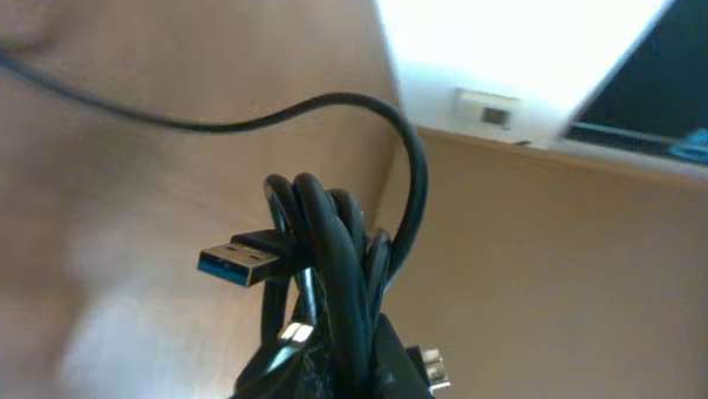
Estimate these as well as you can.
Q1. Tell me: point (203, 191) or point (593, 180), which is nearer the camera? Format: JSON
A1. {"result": "point (203, 191)"}

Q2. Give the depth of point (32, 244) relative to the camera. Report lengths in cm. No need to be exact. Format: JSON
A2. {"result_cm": 21}

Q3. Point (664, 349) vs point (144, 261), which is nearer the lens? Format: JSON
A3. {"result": "point (144, 261)"}

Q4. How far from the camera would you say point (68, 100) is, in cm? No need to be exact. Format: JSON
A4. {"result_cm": 20}

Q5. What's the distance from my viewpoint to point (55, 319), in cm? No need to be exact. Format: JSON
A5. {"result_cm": 23}

